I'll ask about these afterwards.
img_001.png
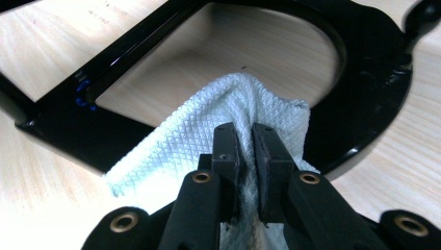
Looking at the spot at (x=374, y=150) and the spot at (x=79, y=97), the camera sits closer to the spot at (x=374, y=150).
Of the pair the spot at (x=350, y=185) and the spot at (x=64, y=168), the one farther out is the spot at (x=64, y=168).
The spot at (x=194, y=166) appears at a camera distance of 10.5 cm.
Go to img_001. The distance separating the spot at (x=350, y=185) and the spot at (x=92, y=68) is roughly 20.3 cm.
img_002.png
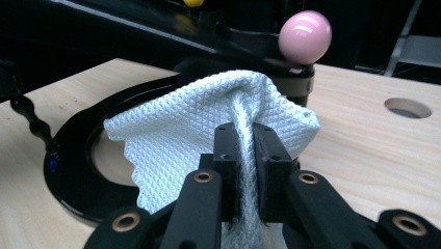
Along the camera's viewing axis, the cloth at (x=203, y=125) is 9.6 cm out.
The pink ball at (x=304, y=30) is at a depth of 19.3 cm.
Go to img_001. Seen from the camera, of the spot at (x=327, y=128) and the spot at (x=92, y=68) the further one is the spot at (x=92, y=68).
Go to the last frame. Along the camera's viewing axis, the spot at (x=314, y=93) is 33.8 cm out.
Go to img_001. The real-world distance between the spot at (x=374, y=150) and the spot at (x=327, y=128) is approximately 3.5 cm.
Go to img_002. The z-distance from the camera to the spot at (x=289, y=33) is 19.9 cm.
